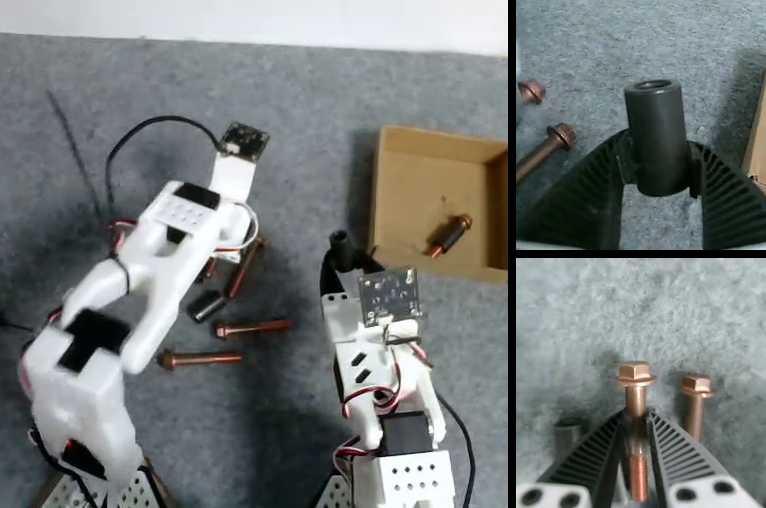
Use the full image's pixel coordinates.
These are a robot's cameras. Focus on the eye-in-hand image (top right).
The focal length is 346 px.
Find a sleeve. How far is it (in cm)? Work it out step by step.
Position in the image: (654, 109)
Opposite edges: (651, 80), (666, 196)
Size in pixels = √((666 − 651)² + (196 − 80)²) = 117 px
Real size ≈ 3.7 cm
Depth = focal length × real size ÷ size in pixels = 346 × 3.7 ÷ 117 = 10.9 cm
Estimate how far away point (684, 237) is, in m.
0.196
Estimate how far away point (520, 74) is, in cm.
27.4
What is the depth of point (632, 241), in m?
0.190
